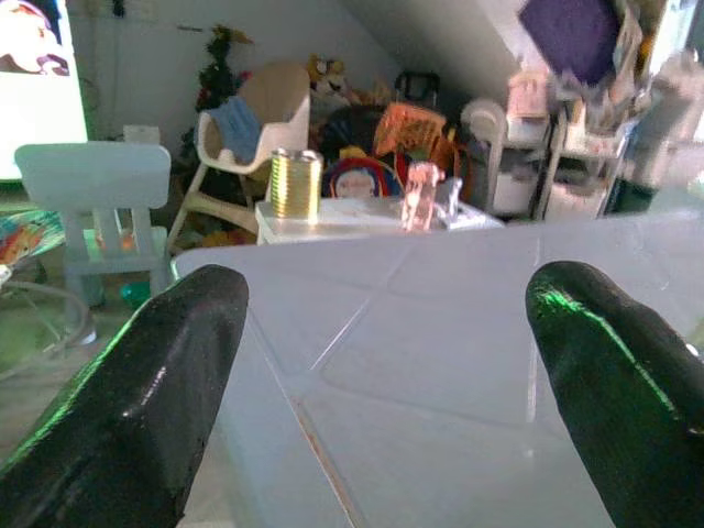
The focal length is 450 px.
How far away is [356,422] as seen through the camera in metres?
0.212

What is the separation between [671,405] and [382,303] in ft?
0.827

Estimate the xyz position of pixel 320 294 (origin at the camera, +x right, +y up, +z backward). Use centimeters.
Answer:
(-2.1, -2.4, -31.0)

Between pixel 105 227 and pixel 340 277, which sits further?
pixel 105 227

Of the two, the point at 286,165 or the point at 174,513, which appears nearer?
the point at 174,513

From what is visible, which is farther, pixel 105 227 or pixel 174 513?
pixel 105 227

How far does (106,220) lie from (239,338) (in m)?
1.313

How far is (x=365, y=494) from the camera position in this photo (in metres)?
0.174

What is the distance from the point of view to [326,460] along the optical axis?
0.188 metres

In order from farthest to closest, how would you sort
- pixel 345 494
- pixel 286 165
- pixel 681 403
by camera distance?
pixel 286 165 > pixel 345 494 > pixel 681 403

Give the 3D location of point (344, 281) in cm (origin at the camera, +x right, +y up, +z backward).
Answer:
(-0.4, -1.6, -32.9)

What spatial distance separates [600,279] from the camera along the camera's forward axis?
88 millimetres

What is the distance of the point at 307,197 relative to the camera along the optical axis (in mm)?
1225

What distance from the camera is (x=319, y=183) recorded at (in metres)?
1.234

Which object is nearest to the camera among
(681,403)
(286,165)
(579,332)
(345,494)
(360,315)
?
(681,403)

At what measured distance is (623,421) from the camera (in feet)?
0.233

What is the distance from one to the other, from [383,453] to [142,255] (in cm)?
128.7

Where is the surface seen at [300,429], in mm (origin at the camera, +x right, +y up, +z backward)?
(-23, -77, -202)

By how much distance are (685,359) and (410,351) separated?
0.204 meters

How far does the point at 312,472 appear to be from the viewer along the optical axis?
181 mm

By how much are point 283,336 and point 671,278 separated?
0.425 metres

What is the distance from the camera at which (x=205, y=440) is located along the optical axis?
81mm

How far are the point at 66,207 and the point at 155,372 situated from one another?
132.5 centimetres
